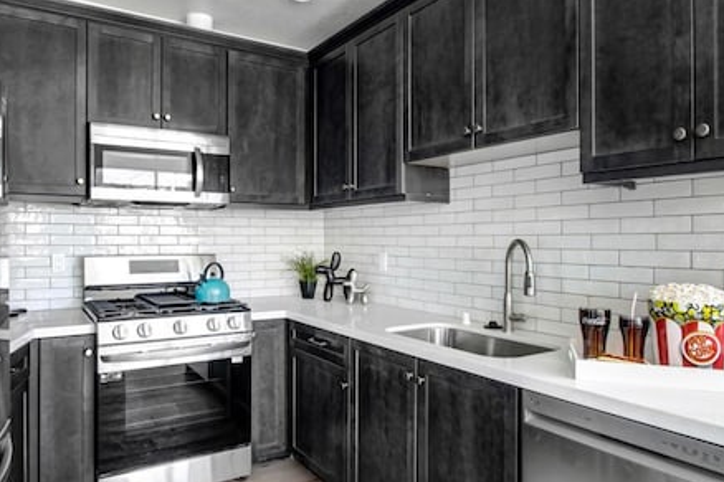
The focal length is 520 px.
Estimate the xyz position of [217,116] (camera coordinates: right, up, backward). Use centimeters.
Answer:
(-89, 77, -316)

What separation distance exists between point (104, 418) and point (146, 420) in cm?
21

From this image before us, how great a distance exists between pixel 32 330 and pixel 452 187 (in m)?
2.20

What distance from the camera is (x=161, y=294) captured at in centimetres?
321

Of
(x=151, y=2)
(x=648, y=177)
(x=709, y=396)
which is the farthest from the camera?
(x=151, y=2)

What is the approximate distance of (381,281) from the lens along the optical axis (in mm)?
3371

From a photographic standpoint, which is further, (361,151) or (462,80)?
(361,151)

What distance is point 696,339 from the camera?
4.97 feet

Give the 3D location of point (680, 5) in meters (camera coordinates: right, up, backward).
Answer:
(0.92, 0.68, -1.57)

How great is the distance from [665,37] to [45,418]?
292 centimetres

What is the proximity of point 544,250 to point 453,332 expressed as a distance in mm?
610

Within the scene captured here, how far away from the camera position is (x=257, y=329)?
2999 millimetres

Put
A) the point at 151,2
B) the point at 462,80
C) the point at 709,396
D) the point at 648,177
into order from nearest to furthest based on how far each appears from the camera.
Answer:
the point at 709,396
the point at 648,177
the point at 462,80
the point at 151,2

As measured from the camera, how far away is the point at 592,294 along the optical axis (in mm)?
2148

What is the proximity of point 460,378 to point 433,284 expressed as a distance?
3.54ft

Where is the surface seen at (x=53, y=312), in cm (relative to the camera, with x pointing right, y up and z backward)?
(-174, -41, -285)

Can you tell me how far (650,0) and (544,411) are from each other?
129 cm

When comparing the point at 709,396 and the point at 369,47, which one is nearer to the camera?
the point at 709,396

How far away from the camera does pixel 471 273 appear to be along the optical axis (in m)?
2.71

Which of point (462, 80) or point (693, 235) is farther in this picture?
point (462, 80)

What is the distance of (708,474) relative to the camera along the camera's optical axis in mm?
1261

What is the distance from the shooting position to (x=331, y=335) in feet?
8.74

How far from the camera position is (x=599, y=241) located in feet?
6.97
